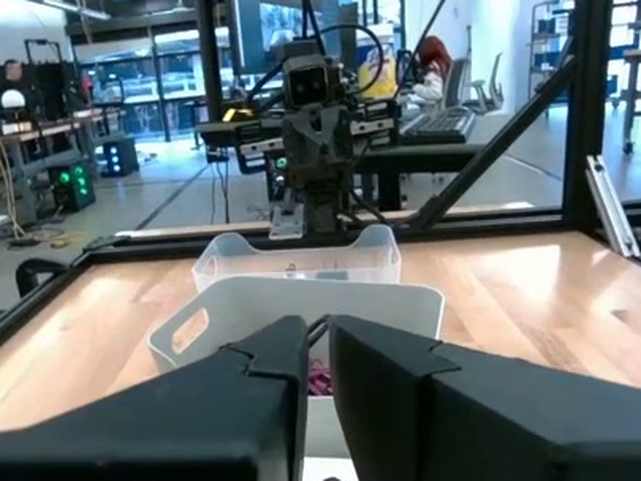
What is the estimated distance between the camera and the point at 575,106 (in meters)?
0.77

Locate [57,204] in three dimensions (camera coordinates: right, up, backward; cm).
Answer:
(-240.6, 32.6, -444.8)

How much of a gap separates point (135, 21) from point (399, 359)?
17.478ft

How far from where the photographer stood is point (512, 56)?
156.97 inches

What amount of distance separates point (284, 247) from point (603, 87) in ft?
1.64

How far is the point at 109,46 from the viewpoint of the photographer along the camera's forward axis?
4.71 m

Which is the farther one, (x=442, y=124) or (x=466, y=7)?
(x=466, y=7)

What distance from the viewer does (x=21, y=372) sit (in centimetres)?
50.0

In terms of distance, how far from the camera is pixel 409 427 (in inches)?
2.81

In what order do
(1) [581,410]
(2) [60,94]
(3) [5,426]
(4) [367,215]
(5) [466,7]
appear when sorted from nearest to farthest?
1. (1) [581,410]
2. (3) [5,426]
3. (4) [367,215]
4. (5) [466,7]
5. (2) [60,94]

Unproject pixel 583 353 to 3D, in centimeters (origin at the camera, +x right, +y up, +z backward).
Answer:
(22.8, -9.9, -47.3)

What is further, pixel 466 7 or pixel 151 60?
pixel 151 60

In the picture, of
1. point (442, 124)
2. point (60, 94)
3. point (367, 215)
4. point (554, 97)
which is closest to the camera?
point (554, 97)

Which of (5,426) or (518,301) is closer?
(5,426)

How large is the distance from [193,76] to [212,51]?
12.092ft

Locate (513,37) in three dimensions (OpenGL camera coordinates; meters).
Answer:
(1.412, 1.505, -3.963)

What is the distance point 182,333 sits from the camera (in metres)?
0.44

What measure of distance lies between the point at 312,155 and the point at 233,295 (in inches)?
6.93

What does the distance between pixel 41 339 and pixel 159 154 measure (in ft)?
15.55

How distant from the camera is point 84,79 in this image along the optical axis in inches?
185.20

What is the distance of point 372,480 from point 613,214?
2.432ft

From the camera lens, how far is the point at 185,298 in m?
0.66

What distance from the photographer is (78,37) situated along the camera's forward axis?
15.922 feet
